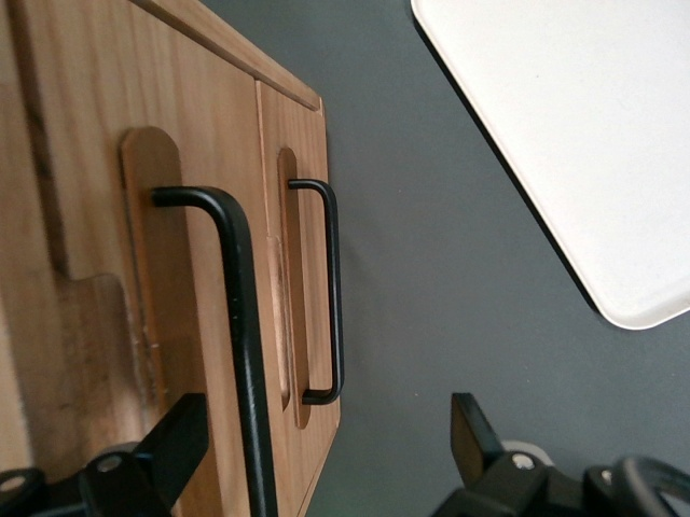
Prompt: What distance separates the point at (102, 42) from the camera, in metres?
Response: 0.127

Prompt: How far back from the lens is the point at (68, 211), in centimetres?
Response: 11.4

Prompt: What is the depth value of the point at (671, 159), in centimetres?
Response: 35.6

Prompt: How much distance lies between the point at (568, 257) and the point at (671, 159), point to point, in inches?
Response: 4.6

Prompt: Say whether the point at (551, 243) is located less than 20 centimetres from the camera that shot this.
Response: no

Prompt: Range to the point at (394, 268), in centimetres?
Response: 42.4

